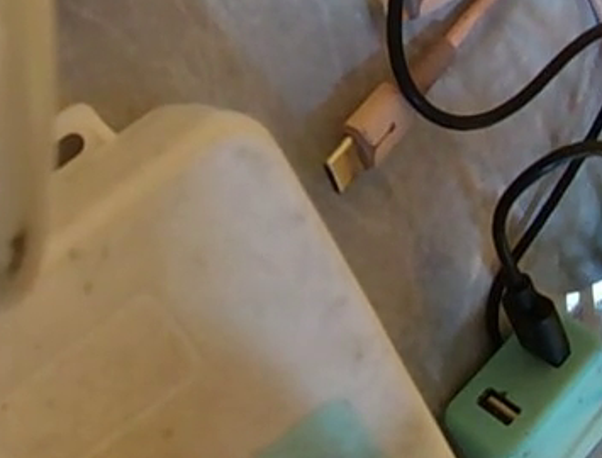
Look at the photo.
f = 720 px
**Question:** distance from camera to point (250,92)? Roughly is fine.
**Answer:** 5in

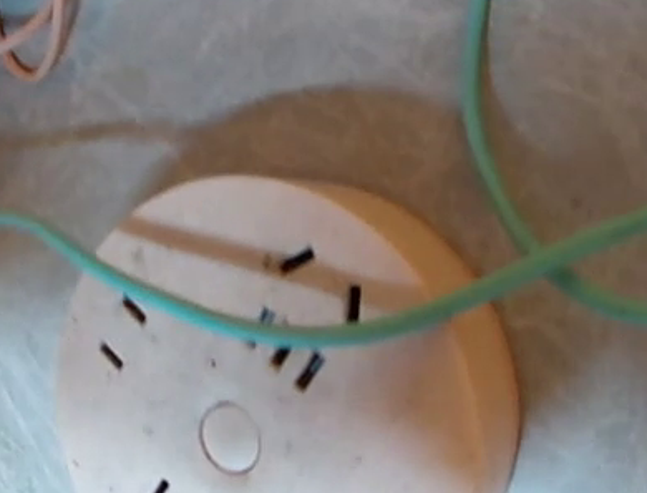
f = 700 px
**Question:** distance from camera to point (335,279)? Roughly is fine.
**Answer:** 5in

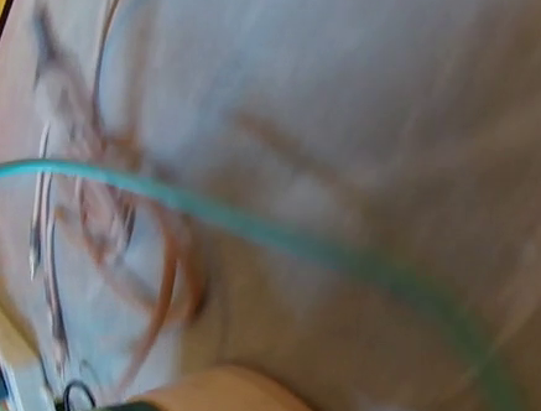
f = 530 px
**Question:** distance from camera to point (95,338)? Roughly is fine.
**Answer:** 9in

